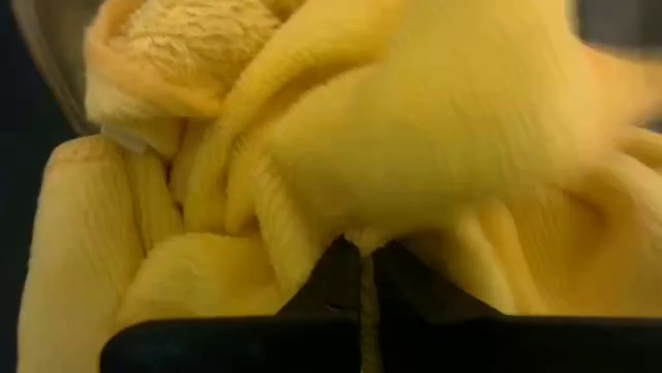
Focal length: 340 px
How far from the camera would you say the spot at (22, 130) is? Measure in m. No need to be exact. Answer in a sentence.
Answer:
The spot at (22, 130) appears at a camera distance of 0.14 m.
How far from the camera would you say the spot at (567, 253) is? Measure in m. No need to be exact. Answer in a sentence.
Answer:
The spot at (567, 253) appears at a camera distance of 0.10 m.
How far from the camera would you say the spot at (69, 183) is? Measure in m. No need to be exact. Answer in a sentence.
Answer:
The spot at (69, 183) appears at a camera distance of 0.09 m.
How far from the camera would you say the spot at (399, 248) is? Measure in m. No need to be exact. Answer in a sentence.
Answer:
The spot at (399, 248) appears at a camera distance of 0.09 m.
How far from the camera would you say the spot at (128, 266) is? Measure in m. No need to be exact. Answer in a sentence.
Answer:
The spot at (128, 266) appears at a camera distance of 0.09 m.
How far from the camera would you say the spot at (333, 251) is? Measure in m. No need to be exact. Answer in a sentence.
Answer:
The spot at (333, 251) appears at a camera distance of 0.09 m.
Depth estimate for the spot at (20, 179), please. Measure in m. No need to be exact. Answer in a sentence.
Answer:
Relative to the camera, the spot at (20, 179) sits at a depth of 0.14 m.
